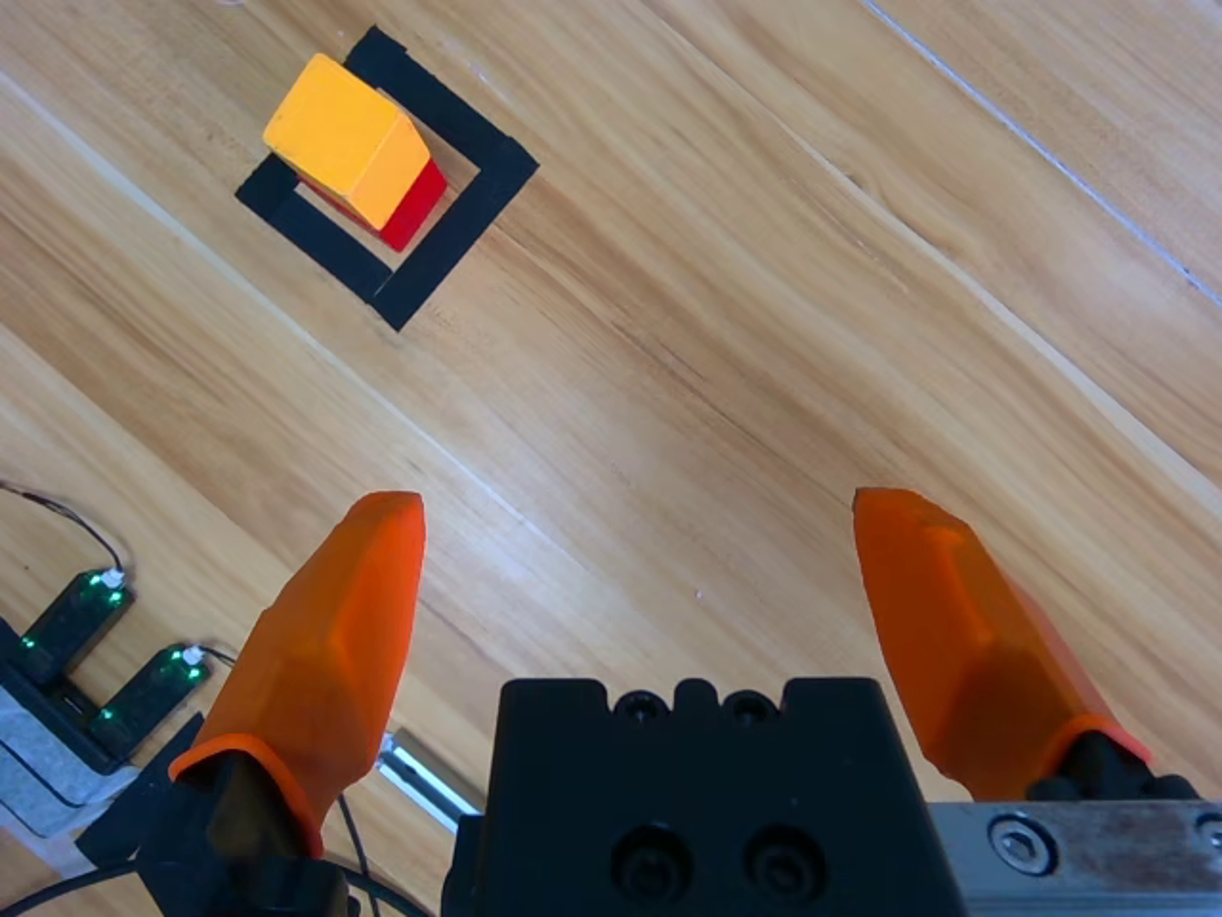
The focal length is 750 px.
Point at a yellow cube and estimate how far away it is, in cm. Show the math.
Position in the image: (350, 142)
Opposite edges: (317, 186), (381, 95)
Size in the image = sqrt((381 - 317)^2 + (186 - 95)^2) = 111 px
Real size ≈ 4.0 cm
Depth = focal length * real size / size in the image = 750 * 4.0 / 111 = 27.0 cm
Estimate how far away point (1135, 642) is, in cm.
34.9
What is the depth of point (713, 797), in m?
0.070
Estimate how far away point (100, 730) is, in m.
0.343
